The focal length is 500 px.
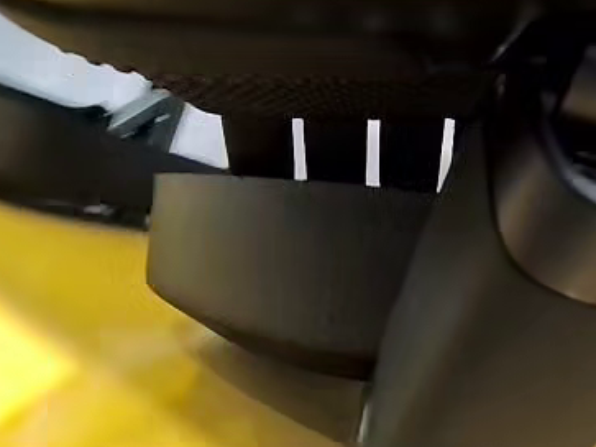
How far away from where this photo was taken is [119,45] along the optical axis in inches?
2.64

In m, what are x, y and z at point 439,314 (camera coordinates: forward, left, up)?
(0.079, -0.023, -0.015)

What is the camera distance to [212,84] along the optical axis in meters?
0.08

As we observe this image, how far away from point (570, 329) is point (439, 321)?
21 mm

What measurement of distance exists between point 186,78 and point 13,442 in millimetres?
105

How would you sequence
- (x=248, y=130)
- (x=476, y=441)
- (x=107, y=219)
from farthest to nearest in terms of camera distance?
(x=107, y=219), (x=248, y=130), (x=476, y=441)

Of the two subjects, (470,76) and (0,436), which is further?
(0,436)

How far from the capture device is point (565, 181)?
59 millimetres

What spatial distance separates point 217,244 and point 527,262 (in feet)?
0.26

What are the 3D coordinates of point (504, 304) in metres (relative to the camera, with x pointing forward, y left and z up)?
(0.069, -0.030, -0.012)

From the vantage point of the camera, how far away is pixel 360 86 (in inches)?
3.00

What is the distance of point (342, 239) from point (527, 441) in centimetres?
5.4

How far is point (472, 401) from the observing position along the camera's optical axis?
0.08 meters

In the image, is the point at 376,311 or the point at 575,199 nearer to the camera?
the point at 575,199

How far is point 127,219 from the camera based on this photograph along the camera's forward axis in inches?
10.35

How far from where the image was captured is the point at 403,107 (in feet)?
0.27

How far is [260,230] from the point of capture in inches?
4.74

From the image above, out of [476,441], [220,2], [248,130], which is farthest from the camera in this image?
[248,130]

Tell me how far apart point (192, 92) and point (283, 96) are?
15 mm

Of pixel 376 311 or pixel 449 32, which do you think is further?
pixel 376 311

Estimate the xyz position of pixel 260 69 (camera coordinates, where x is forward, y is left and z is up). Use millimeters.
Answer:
(69, 5, 21)

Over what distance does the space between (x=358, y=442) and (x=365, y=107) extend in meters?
0.07

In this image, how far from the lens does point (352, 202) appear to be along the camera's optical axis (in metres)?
0.11
